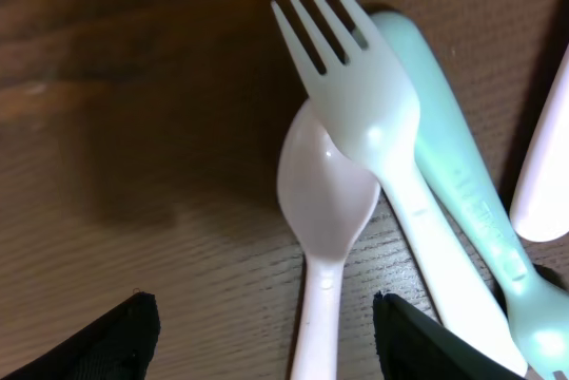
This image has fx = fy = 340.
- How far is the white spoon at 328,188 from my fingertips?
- 4.2 centimeters
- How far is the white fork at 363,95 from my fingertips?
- 6.5 centimeters
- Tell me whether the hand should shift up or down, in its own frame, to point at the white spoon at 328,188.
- up
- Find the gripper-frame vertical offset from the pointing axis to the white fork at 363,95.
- 5.5 centimeters up
